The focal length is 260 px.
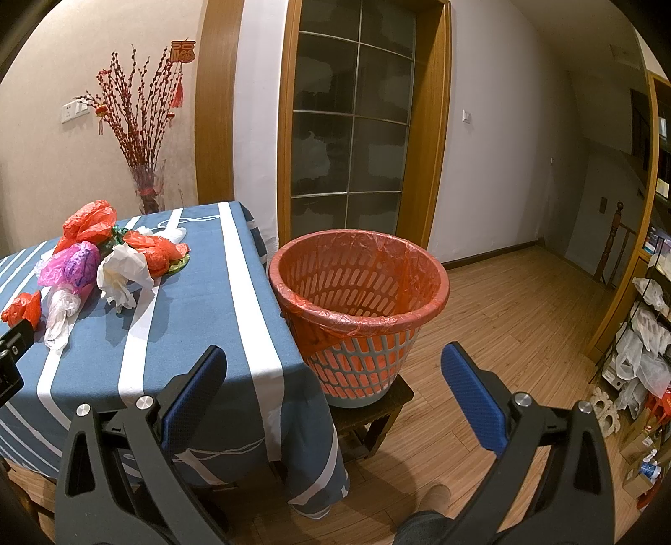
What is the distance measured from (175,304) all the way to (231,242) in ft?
0.593

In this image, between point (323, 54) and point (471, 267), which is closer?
point (323, 54)

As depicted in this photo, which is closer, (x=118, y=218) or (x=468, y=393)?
(x=468, y=393)

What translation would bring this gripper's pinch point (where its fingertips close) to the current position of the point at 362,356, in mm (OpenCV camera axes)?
(35, 77, 211)

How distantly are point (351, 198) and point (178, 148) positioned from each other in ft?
3.603

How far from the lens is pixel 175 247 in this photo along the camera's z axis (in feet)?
1.164

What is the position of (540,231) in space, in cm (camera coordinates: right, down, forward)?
(284.3, -57.8, 272.7)

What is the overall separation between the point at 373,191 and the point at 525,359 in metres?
1.455

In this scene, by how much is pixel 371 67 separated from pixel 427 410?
73.75 inches

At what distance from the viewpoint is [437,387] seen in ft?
3.379

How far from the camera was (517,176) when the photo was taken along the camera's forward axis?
1923mm

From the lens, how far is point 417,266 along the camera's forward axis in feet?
1.517

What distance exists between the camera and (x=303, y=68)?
1.085m

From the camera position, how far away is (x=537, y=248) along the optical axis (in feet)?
9.179

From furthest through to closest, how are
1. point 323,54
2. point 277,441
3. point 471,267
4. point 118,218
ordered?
point 471,267, point 323,54, point 118,218, point 277,441

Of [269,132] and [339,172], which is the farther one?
[339,172]

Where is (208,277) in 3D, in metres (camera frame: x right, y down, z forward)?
(-0.172, 0.006, 0.323)

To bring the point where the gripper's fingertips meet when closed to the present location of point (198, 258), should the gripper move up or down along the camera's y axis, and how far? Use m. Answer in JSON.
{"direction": "up", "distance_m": 0.059}

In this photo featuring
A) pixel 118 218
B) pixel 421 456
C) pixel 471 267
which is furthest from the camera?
pixel 471 267

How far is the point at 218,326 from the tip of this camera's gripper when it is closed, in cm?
16.8

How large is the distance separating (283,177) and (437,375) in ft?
3.786

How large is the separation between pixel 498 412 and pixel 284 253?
390 millimetres

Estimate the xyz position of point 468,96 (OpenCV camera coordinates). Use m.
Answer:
(0.902, -1.202, 1.285)

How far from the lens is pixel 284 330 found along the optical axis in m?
0.251

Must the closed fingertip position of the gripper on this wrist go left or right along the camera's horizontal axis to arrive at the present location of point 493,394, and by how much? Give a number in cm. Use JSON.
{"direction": "right", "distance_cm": 5.2}

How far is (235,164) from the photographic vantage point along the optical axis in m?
0.971

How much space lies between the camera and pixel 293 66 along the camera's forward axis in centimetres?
83.8
